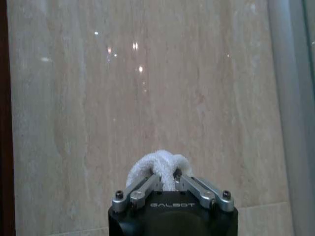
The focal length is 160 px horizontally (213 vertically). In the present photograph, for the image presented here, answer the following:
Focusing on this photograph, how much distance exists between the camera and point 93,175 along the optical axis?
28.3cm

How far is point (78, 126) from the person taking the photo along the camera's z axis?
0.950 feet

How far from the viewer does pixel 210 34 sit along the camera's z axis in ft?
0.940

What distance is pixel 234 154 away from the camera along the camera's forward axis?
0.272 meters

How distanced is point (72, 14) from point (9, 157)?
0.224 m

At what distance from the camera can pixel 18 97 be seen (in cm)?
29.8

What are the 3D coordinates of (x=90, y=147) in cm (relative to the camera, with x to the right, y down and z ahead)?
(-12.4, 3.7, 28.6)

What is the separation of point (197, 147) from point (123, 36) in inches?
7.83

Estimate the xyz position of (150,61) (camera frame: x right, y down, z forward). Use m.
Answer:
(-0.018, -0.079, 0.290)

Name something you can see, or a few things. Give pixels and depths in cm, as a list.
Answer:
- cloth [160,165]: 16.7 cm

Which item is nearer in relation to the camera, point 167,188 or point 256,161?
point 167,188

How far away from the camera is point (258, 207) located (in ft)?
0.868

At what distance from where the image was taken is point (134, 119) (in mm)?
285

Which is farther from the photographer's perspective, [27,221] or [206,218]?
[27,221]

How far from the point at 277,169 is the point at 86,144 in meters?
0.328

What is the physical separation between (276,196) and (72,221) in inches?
13.67

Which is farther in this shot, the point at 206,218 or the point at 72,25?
the point at 72,25

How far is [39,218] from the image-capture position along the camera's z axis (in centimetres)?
28.3
